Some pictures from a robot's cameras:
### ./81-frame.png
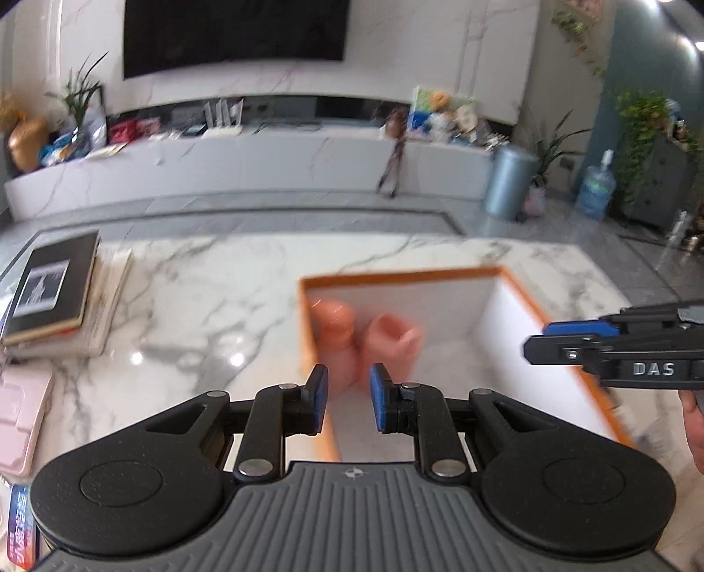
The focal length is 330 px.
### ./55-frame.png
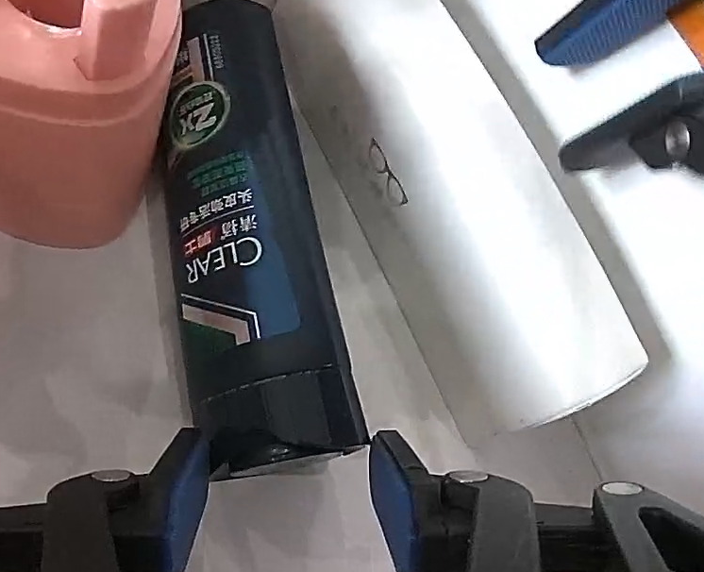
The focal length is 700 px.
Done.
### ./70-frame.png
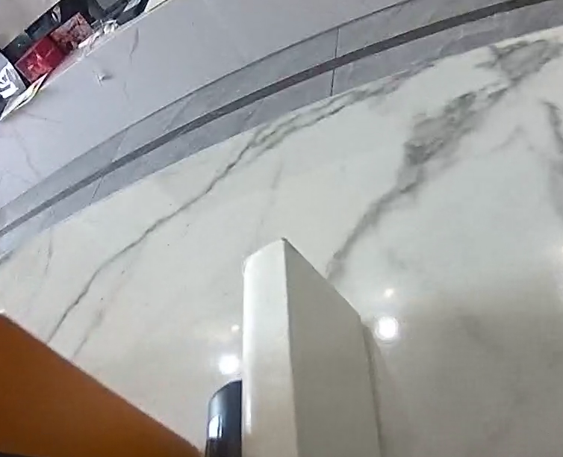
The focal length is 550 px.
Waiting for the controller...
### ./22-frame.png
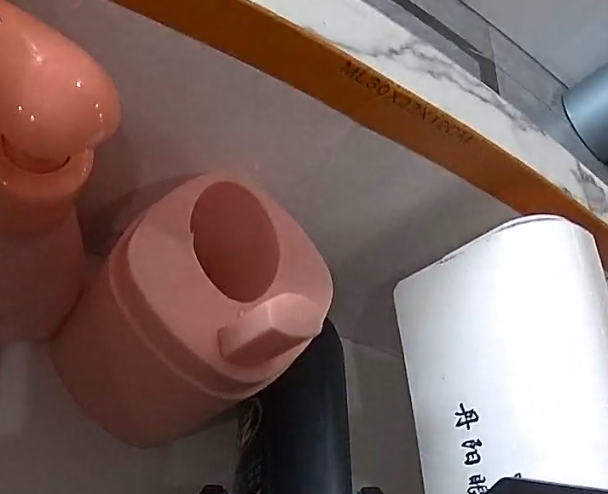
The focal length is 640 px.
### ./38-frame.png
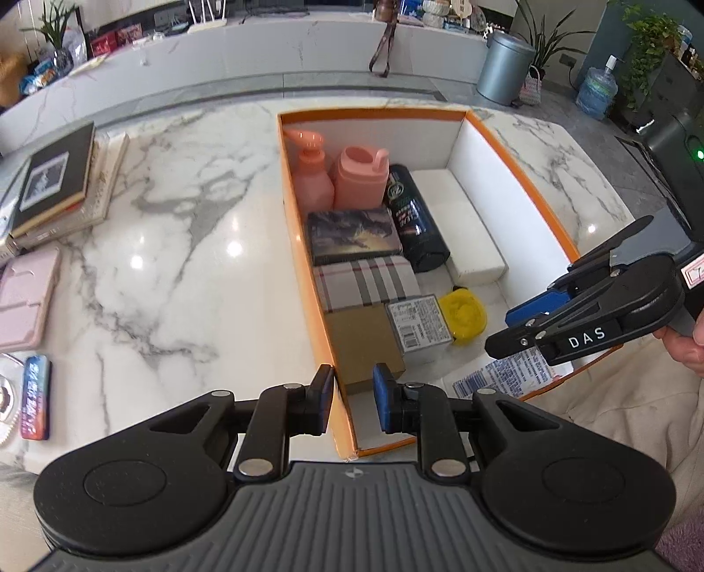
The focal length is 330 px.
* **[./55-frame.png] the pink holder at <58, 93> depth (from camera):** 13.3 cm
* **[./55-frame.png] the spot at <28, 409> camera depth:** 16.2 cm
